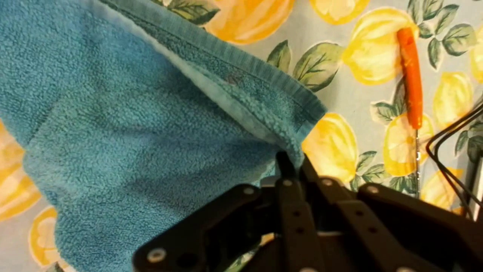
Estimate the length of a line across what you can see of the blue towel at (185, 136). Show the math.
Real size ≈ 21.1 cm
Opposite edges: (13, 136), (306, 136)
Apparent size = 306 - 13 = 293 px
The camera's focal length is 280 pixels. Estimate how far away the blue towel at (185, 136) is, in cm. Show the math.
Distance = focal length · real size / apparent size = 280 · 21.1 / 293 = 20.2 cm
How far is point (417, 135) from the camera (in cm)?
30.6
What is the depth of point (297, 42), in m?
0.230
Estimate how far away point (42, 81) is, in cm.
16.8
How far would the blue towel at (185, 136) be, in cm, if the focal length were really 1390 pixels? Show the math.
Distance = focal length · real size / apparent size = 1390 · 21.1 / 293 = 100.1 cm
